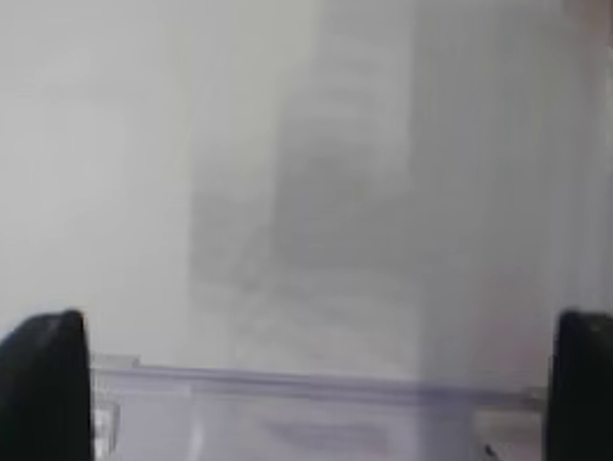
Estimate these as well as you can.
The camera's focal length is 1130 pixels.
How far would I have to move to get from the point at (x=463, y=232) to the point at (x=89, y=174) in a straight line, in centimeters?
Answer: 10.1 cm
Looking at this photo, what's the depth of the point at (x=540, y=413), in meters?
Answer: 0.309 m
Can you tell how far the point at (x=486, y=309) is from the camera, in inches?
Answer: 12.1 in
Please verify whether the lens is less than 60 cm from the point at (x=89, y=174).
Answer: Yes
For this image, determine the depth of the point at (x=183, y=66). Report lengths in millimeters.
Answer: 296 mm
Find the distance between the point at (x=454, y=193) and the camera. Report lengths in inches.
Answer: 12.0 in
